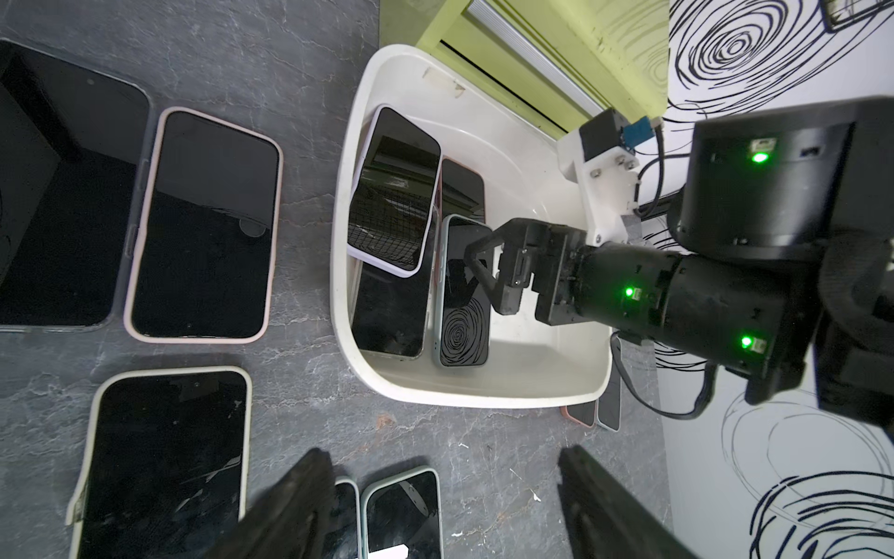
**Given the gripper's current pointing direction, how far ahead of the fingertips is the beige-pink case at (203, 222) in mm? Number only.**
147

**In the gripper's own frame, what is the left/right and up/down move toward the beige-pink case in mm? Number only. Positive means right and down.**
[-165, -26]

